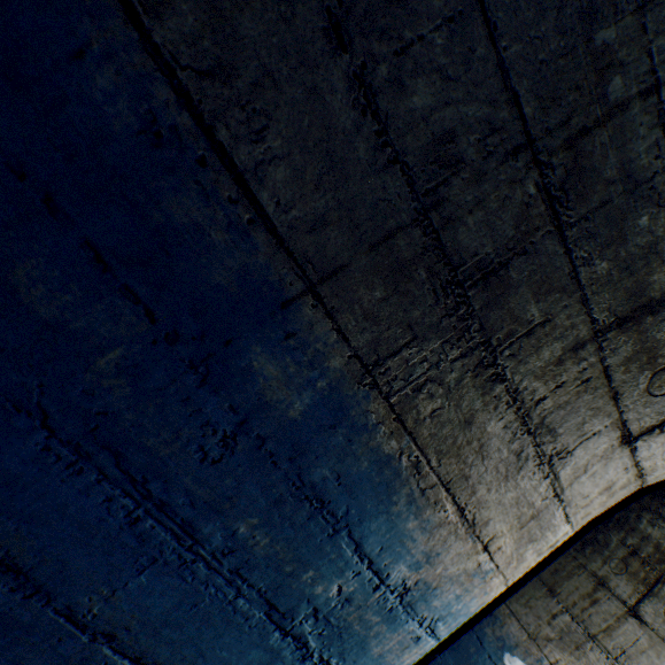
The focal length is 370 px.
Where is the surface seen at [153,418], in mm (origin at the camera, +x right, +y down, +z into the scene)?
(-422, 204, 882)

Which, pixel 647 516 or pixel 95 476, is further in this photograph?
pixel 647 516

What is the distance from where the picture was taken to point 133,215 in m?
0.76

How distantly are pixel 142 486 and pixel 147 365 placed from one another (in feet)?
1.03

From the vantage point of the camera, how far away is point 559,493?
1.31m

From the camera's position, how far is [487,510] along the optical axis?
1236 millimetres

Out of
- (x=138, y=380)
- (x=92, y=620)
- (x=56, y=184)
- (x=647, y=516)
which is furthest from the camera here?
(x=647, y=516)

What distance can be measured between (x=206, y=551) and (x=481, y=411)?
2.92ft

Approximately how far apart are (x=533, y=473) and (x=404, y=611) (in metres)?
0.65

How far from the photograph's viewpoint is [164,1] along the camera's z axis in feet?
2.24

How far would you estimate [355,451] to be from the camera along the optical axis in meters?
1.05

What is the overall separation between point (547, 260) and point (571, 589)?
301cm

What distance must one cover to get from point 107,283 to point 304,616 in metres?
1.12

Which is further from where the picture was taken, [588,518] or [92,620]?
[588,518]

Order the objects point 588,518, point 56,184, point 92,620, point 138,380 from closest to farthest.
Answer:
1. point 56,184
2. point 138,380
3. point 92,620
4. point 588,518

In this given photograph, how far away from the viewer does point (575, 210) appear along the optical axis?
1.00 m

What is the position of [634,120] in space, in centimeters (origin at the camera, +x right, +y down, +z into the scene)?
(77, -54, 92)

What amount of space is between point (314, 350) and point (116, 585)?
79 centimetres

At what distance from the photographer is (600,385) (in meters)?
1.21

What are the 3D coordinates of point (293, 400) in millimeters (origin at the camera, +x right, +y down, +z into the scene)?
(-100, 177, 960)

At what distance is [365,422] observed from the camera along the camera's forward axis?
1030 mm

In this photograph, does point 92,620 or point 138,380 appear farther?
point 92,620

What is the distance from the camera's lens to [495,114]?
2.94ft
